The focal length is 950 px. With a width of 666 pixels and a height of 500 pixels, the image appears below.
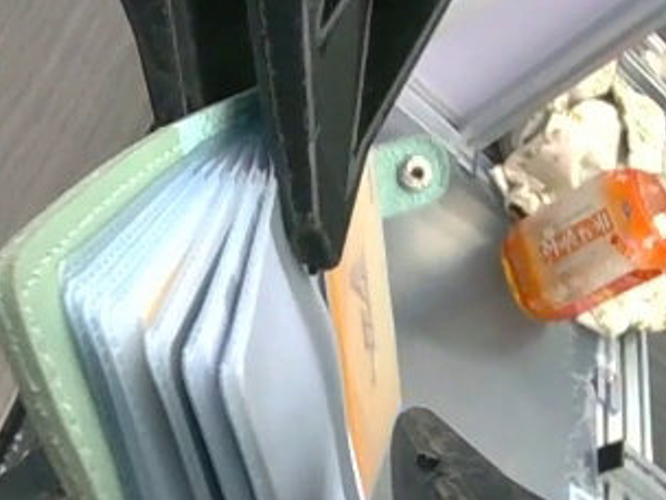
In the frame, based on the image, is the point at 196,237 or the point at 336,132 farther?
the point at 336,132

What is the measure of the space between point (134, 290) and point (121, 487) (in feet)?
0.07

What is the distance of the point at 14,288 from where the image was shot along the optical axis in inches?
3.80

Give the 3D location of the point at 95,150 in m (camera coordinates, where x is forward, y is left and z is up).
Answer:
(0.642, 0.163, 0.068)

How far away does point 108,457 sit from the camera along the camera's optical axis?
0.10 meters

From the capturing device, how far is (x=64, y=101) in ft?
2.11

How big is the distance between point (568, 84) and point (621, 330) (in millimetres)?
260

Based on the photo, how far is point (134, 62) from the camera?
0.71m

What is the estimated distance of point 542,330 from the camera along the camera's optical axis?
929 millimetres

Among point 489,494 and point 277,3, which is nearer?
point 489,494

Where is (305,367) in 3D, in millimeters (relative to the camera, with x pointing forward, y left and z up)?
(139, 4, -17)

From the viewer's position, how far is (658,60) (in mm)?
1445

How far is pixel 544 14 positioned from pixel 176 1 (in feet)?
2.62

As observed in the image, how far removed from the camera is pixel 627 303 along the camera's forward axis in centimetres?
98.4

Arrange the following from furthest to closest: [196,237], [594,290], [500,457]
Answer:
[594,290]
[500,457]
[196,237]

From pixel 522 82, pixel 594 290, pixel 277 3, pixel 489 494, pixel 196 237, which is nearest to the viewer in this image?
pixel 489 494

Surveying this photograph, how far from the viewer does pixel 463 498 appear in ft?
0.33

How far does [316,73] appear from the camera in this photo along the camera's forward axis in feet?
0.49

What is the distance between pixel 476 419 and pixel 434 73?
14.09 inches

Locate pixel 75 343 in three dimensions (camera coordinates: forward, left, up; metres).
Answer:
(0.101, 0.028, -0.010)

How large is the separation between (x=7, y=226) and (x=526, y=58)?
1.843 feet

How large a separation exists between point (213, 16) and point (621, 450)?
2.634 ft

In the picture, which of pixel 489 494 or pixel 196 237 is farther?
pixel 196 237
